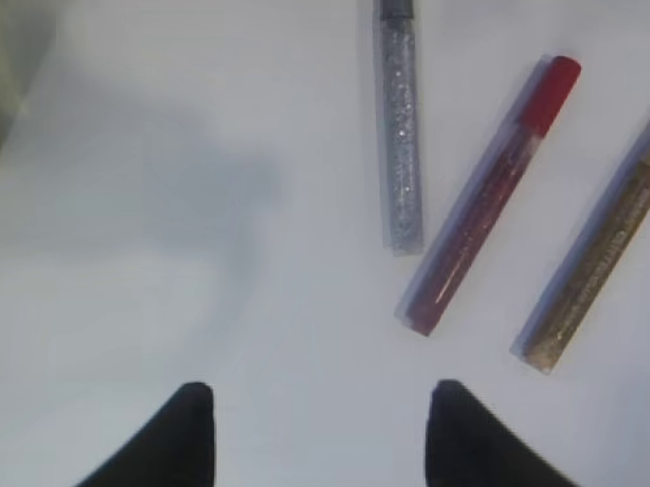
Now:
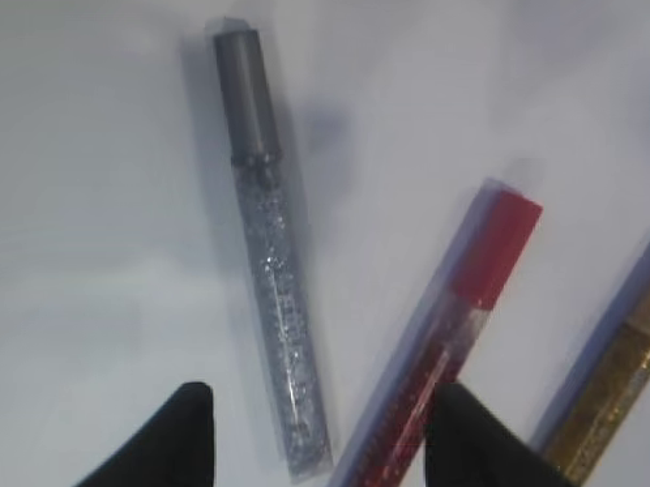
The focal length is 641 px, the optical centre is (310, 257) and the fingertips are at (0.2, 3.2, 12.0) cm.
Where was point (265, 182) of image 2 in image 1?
[401, 28]
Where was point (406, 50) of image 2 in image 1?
out of view
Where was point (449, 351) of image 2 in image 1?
[514, 164]
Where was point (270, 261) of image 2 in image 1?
[397, 82]
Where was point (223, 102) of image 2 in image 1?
out of view
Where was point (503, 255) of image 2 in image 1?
[555, 95]
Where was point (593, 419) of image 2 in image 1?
[615, 226]
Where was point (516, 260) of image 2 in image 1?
[563, 102]
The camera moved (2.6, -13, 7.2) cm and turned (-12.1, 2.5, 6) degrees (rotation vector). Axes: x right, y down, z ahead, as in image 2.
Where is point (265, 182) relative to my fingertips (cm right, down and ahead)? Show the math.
Match in image 1: (401, 28)
Lens distortion: small
Corrected for the turn = (401, 28) rotated by (12.1, -2.5, -6) degrees = (346, -146)
Parallax in y = -146 − 182 = -328 px
Pixels from centre = -146 − 257 = -403 px
Depth = (focal length × move down − pixels from centre × move ahead) / parallax = (641 × (-13) − (-403) × 7.2) / (-328) = (-8333 − (-2901.6)) / (-328) = -5431.4 / (-328) = 16.6 cm
Right of the camera = (x − centre x) × depth / focal length = (265 − 310) × 16.6 / 641 = -1.2 cm
Down from the camera = (y − centre y) × depth / focal length = (182 − 257) × 16.6 / 641 = -1.9 cm
Offset = (right, down, depth) − fingertips = (-1.2, -1.9, 16.6) − (0.2, 3.2, 12.0) = (-1.4, -5.1, 4.6) cm
Would closing now pinch that exact spot? no
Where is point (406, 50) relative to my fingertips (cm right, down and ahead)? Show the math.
Match in image 1: out of view, so can't triangulate
Depth by eye ≈ 17.0 cm
Right of the camera = (x − centre x) × depth / focal length = (406 − 310) × 17.0 / 641 = 2.5 cm
Down from the camera = (y − centre y) × depth / focal length = (50 − 257) × 17.0 / 641 = -5.5 cm
Offset = (right, down, depth) − fingertips = (2.5, -5.5, 17.0) − (0.2, 3.2, 12.0) = (2.3, -8.7, 5.0) cm
Would closing now pinch that exact spot? no
